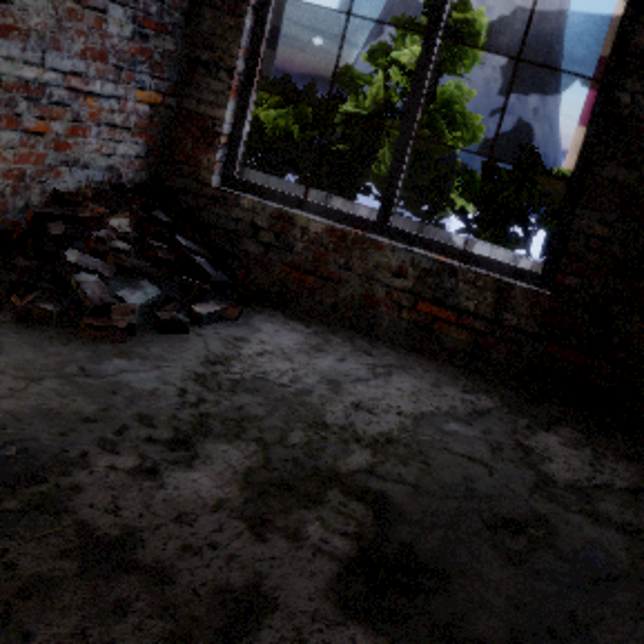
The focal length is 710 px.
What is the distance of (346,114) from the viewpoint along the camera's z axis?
2243 cm

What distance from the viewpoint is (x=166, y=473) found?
291 centimetres

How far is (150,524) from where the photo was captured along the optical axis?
8.48 ft

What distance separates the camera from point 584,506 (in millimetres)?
3324

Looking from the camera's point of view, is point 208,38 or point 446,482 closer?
point 446,482

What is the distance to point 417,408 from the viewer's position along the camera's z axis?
13.4ft

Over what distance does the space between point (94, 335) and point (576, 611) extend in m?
2.75

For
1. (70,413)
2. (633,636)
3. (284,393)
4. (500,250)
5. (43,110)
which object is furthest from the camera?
(500,250)

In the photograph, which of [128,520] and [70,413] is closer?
[128,520]

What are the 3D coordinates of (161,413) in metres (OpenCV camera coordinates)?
(-0.68, 0.40, 3.39)

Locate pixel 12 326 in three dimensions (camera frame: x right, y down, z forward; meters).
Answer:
(-1.52, 0.02, 3.98)

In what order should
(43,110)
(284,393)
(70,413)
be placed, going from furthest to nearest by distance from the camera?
(43,110)
(284,393)
(70,413)

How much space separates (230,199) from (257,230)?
304 mm

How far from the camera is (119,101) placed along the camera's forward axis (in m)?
4.91

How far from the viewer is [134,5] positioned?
15.5 ft

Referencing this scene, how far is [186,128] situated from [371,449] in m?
3.08

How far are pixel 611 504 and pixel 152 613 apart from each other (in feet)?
7.44

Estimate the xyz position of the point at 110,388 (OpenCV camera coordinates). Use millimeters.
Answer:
(-933, 302, 3520)

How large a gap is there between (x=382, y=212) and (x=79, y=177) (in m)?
1.96

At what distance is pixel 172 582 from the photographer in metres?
2.33

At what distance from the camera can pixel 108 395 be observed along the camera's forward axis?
11.3 feet

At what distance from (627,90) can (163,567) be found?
3.72 m
